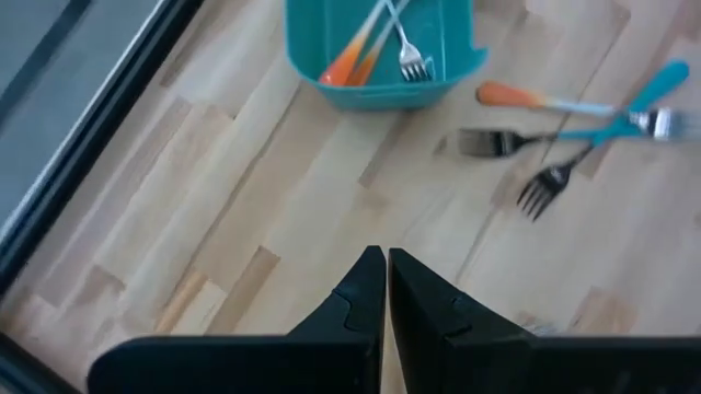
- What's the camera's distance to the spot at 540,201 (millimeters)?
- 310 mm.
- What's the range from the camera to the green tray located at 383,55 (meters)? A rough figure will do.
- 0.33 m.
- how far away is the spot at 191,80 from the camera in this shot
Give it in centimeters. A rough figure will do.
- 35 cm.
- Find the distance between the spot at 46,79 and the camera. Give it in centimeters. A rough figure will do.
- 131 cm.
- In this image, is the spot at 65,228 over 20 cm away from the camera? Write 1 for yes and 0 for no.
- 1
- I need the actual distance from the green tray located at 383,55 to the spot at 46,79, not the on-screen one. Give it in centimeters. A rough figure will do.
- 156 cm.
